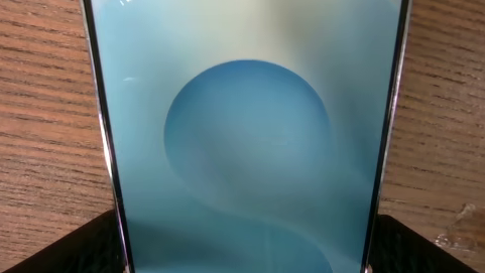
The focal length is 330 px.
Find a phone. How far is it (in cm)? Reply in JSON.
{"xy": [246, 23], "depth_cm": 6.7}
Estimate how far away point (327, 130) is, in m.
0.076
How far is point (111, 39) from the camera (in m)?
0.068
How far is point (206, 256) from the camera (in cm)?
8.7
